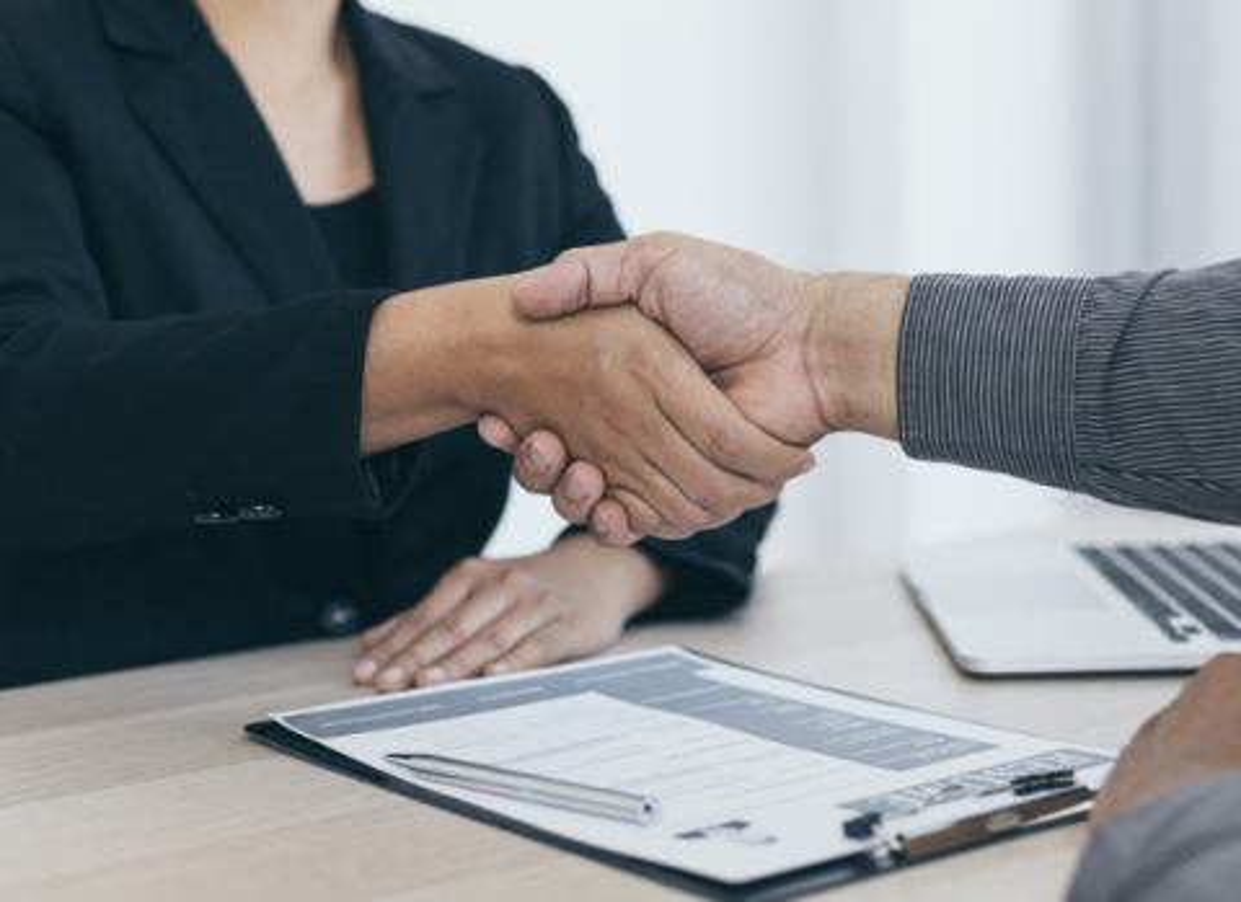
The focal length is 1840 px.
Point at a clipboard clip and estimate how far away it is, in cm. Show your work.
Pixel: (978, 823)
Opposite edges: (849, 838), (1092, 789)
Size in pixels = sqrt((1092 - 849)**2 + (838 - 789)**2) = 248 px
Physical size ~ 9.8 cm
Depth = focal length * physical size / size in pixels = 1840 * 9.8 / 248 = 72.7 cm
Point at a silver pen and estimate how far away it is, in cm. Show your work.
Pixel: (531, 786)
Opposite edges: (383, 758), (660, 812)
Size in pixels = sqrt((660 - 383)**2 + (812 - 758)**2) = 282 px
Physical size ~ 11.9 cm
Depth = focal length * physical size / size in pixels = 1840 * 11.9 / 282 = 77.6 cm
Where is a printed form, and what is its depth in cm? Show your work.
Pixel: (694, 755)
Opposite edges: (275, 717), (1097, 779)
Size in pixels = sqrt((1097 - 275)**2 + (779 - 717)**2) = 824 px
Physical size ~ 37.7 cm
Depth = focal length * physical size / size in pixels = 1840 * 37.7 / 824 = 84.2 cm
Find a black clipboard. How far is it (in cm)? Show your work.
Pixel: (657, 872)
Opposite edges: (246, 732), (1084, 818)
Size in pixels = sqrt((1084 - 246)**2 + (818 - 732)**2) = 842 px
Physical size ~ 32.1 cm
Depth = focal length * physical size / size in pixels = 1840 * 32.1 / 842 = 70.1 cm
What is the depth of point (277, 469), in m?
1.001
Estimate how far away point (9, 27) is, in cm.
121.4
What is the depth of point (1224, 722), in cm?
72.2
